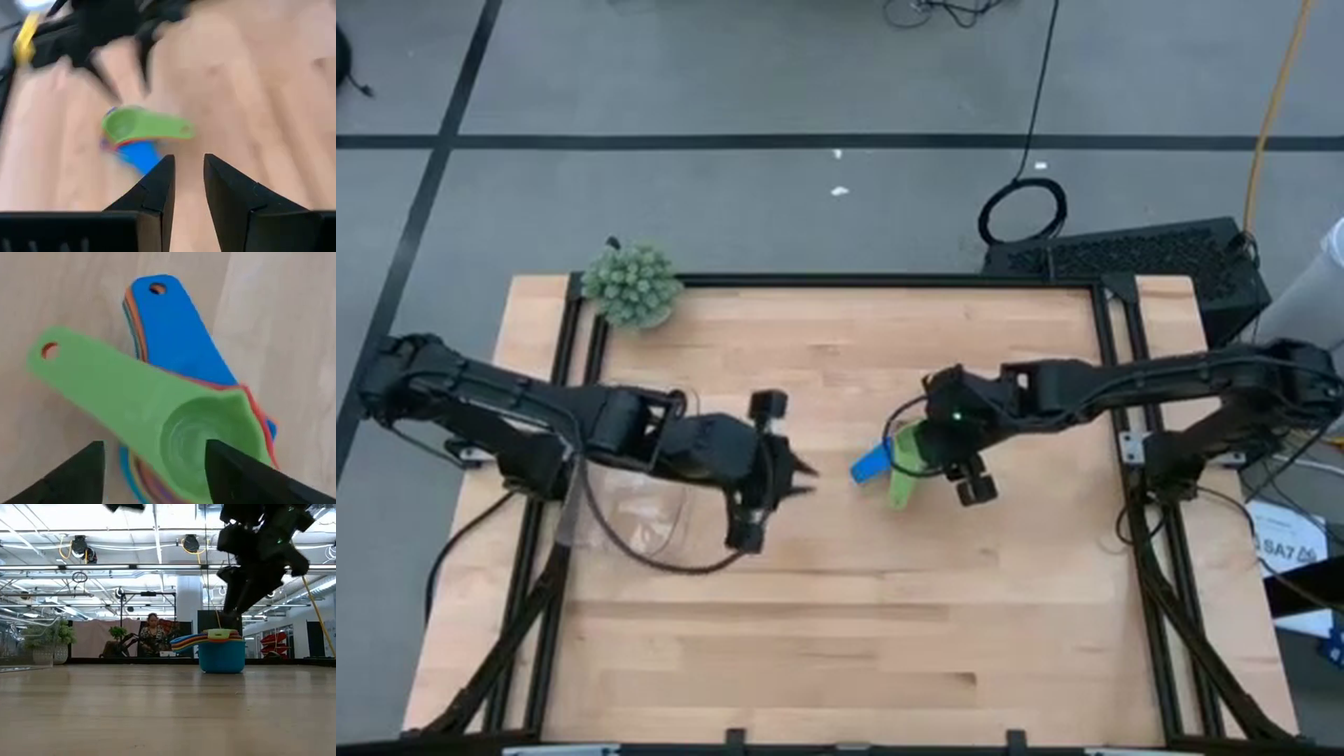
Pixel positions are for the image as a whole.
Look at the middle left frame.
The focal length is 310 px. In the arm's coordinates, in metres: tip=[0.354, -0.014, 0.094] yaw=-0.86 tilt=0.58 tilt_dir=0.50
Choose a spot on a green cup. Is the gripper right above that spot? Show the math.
Green cup: pixel (189, 431)
Where the gripper would land: (142, 454)
Offset right in the picture ≈ 0.023 m
Offset up in the picture ≈ 0.011 m
Picture right, in the arm's axes = (cos(yaw), sin(yaw)) = (cos(-0.86), sin(-0.86)) = (0.652, -0.758)
Picture up, in the arm's axes = (-sin(yaw), cos(yaw)) = (0.758, 0.652)
Move = offset right × picture right + offset up × picture up = 0.023 × (0.652, -0.758) + 0.011 × (0.758, 0.652) = (0.023, -0.010) m
Goal = tip + move = (0.354, -0.014) + (0.023, -0.010) = (0.377, -0.024) m
Length of the move = √(0.023² + (-0.010)²) = 0.025 m
Lined up (within 0.02 m)? 0.025 ≥ 0.02, so no
